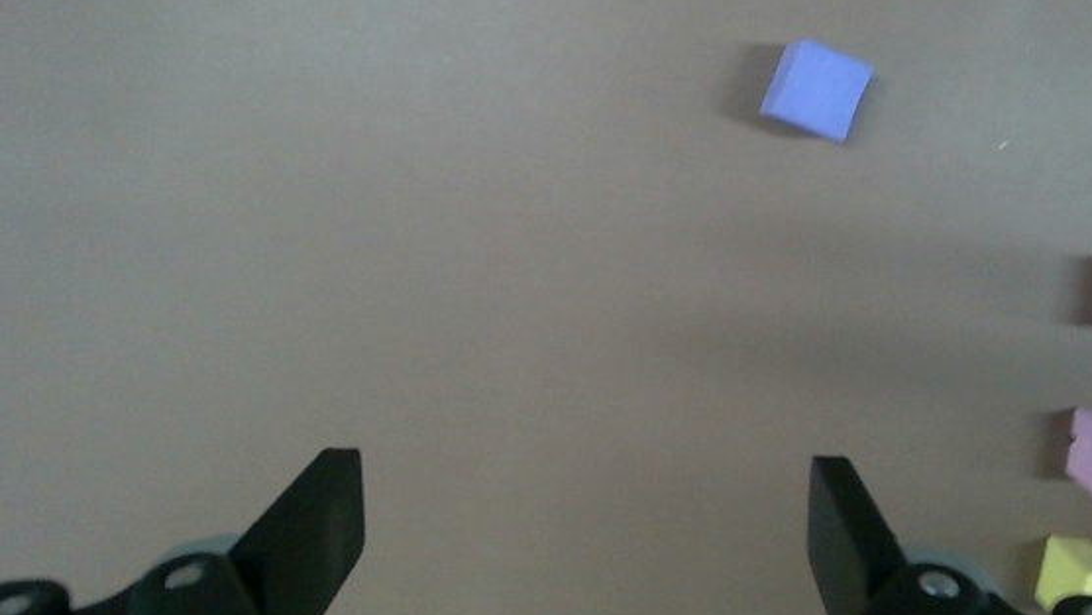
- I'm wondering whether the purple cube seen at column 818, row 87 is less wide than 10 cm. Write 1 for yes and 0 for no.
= 1
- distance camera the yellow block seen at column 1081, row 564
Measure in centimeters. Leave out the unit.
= 63.5
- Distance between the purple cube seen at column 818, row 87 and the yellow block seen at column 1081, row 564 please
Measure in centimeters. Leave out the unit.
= 46.3
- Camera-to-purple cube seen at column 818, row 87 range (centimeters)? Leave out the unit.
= 56.9
